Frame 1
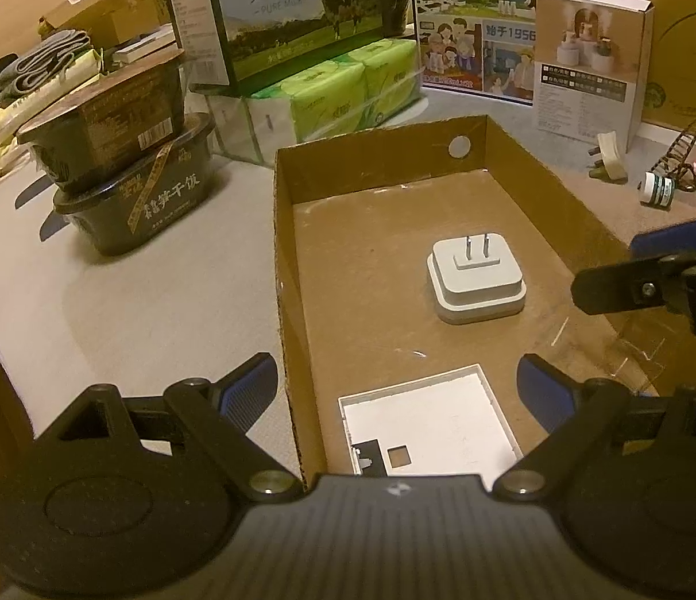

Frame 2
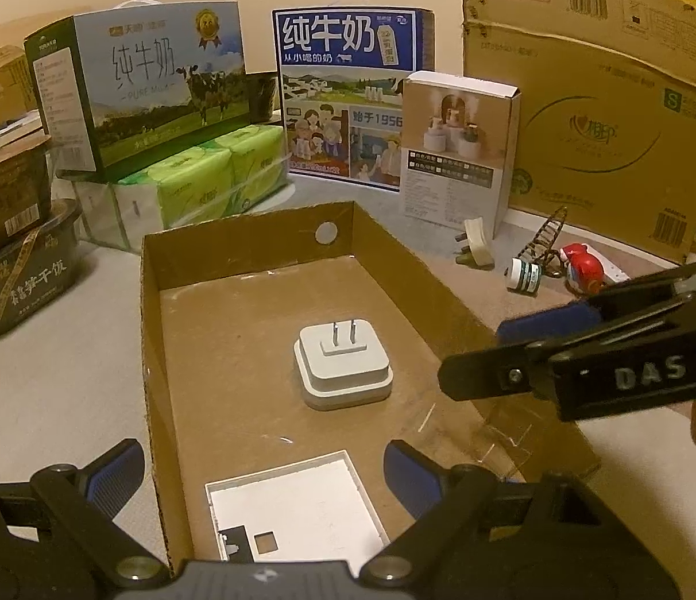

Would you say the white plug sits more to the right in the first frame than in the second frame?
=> Yes
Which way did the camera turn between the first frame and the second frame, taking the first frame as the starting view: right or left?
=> Right
